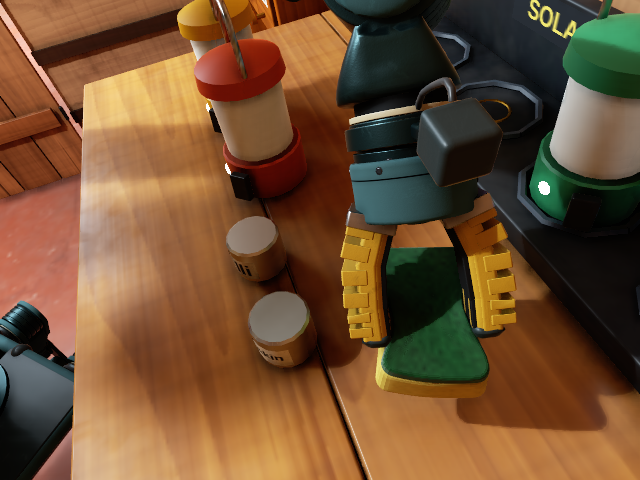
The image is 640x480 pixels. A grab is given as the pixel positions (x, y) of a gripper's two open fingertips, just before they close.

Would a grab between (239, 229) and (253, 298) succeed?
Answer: Yes

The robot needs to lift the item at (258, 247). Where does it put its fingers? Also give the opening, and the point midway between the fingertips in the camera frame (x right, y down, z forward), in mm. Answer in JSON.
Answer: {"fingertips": [[225, 270], [294, 243]], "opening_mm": 69, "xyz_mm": [-55, 16, 424]}

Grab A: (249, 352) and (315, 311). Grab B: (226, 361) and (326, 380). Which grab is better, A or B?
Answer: A

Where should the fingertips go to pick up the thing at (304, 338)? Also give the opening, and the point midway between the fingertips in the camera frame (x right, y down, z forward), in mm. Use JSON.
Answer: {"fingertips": [[246, 354], [326, 318]], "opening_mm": 69, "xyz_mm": [-27, 77, 366]}

